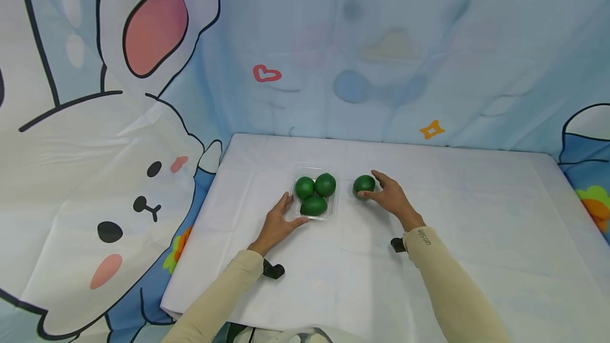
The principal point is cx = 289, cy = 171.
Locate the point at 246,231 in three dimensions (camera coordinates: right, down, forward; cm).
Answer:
(-11.3, 17.7, 62.2)

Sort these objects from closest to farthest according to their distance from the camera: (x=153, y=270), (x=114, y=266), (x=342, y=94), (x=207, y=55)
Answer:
(x=114, y=266), (x=153, y=270), (x=207, y=55), (x=342, y=94)

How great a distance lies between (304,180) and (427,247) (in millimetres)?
337

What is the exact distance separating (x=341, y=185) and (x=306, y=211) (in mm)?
141

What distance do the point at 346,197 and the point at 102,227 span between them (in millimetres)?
540

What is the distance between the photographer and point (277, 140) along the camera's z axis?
818 mm

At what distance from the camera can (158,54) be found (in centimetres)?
42.3

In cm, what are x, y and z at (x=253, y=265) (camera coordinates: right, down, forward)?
(-7.2, 21.0, 47.4)

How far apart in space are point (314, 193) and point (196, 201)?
1.059 ft

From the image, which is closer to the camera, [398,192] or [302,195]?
[398,192]

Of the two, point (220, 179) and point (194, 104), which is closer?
point (194, 104)

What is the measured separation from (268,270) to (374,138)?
0.555 meters

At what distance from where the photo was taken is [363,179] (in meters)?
0.645

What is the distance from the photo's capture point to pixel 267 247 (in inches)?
20.07

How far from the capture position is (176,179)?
558 millimetres

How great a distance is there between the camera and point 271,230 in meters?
0.528

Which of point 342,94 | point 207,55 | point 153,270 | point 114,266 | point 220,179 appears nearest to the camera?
point 114,266

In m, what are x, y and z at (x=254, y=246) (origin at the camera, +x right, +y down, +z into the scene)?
(-0.077, 0.184, 0.517)

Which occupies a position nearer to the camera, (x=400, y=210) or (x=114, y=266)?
(x=114, y=266)

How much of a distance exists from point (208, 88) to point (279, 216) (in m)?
0.406

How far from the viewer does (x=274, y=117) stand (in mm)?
743

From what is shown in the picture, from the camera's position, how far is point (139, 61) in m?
0.396

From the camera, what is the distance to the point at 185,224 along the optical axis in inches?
23.34
